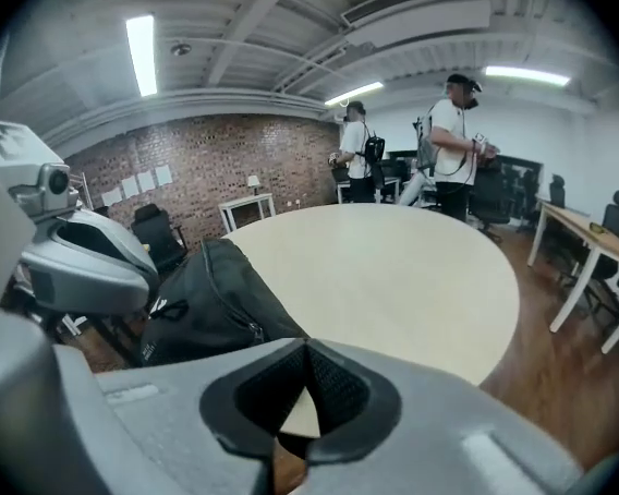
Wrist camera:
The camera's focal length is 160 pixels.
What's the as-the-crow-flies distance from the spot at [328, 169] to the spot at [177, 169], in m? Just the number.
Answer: 3.485
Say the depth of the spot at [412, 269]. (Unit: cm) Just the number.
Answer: 30.5
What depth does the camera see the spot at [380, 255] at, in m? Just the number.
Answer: 0.377
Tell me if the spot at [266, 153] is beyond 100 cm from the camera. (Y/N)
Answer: Y
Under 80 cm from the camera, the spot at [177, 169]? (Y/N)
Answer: N
